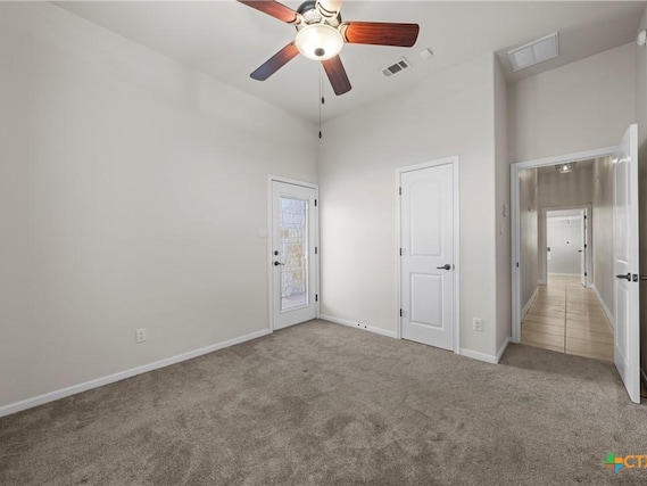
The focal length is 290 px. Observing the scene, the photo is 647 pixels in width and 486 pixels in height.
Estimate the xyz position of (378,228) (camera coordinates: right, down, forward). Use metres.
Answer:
(0.74, -0.20, 3.78)

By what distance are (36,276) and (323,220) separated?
10.3ft

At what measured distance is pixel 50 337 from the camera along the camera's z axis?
7.65 ft

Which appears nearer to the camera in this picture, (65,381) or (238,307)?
(65,381)

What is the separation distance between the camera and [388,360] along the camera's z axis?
2.92 meters

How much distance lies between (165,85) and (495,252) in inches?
147

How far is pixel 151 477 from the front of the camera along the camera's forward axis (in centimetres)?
154

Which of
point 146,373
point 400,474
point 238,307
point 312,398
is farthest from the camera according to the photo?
point 238,307

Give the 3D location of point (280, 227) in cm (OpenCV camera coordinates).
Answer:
(-59, -23, 404)

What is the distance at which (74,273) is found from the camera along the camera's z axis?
2.44 meters

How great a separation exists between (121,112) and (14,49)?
0.68 meters

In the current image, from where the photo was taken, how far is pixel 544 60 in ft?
9.21

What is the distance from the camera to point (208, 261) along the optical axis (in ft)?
10.8

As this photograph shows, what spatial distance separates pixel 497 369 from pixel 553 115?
273cm

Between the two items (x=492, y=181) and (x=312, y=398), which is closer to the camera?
(x=312, y=398)

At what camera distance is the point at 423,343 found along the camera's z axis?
10.9ft

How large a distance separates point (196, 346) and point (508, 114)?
4424 millimetres

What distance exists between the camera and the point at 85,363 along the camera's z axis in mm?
2487

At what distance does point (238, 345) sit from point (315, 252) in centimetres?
173

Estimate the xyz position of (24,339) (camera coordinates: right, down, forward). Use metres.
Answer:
(-2.21, 0.72, 2.23)

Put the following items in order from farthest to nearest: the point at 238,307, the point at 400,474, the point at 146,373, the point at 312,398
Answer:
the point at 238,307 > the point at 146,373 > the point at 312,398 > the point at 400,474

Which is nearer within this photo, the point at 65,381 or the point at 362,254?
the point at 65,381

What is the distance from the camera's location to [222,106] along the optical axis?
3418 millimetres
